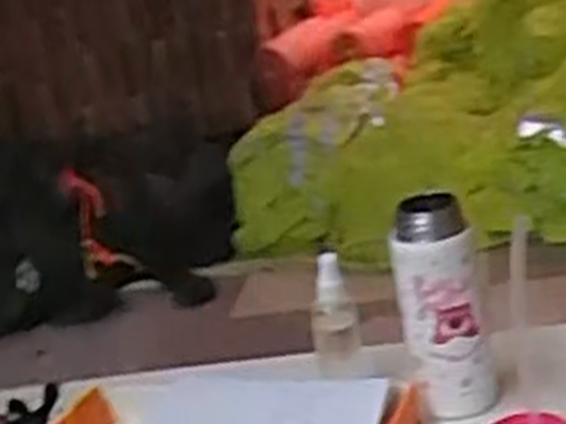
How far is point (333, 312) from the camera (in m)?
0.984
